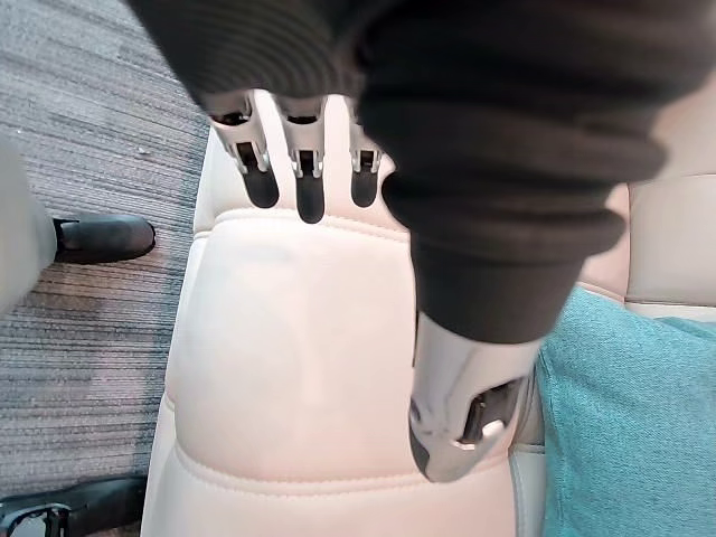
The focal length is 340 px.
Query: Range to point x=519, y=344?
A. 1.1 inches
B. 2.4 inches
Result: B
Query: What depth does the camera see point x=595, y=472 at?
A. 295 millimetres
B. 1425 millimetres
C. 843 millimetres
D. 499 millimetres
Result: A
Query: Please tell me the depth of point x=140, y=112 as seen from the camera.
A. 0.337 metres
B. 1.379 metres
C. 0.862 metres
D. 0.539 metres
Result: D
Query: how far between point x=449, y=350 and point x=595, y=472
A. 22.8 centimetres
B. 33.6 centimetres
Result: B
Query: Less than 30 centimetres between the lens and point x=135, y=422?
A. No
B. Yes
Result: A
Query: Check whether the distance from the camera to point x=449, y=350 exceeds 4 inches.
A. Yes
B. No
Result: B
